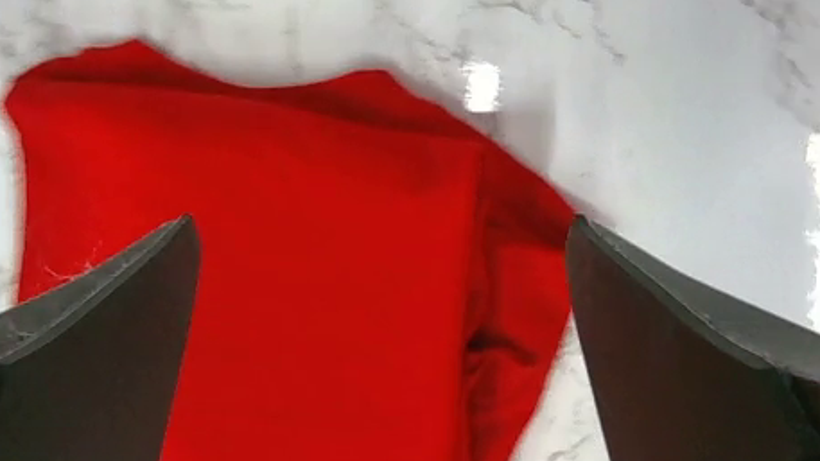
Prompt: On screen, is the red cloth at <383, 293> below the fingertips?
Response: Yes.

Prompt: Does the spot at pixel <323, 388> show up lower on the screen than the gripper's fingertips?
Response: Yes.

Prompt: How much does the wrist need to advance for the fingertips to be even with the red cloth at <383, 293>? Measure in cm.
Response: 4.9 centimeters.

